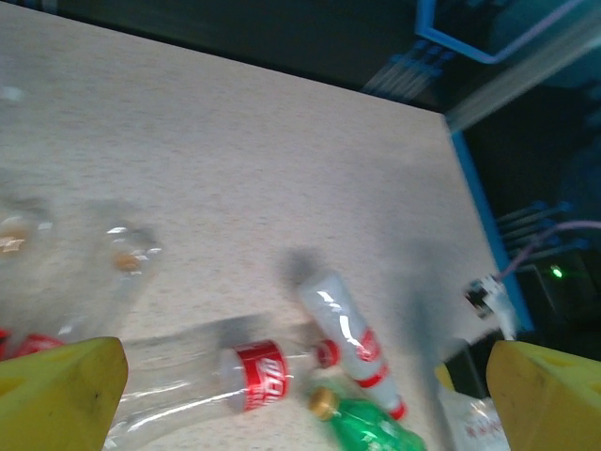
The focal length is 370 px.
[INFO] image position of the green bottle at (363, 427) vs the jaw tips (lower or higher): lower
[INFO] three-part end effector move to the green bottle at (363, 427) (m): 0.062 to the right, 0.290 down, 0.177 forward
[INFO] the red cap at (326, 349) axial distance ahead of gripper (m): 0.231
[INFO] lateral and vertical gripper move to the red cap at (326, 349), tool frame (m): 0.023 to the right, 0.235 down
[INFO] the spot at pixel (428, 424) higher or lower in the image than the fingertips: lower
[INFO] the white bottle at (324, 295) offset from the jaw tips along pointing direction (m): 0.262
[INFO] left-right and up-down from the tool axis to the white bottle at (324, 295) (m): 0.021 to the right, 0.183 down
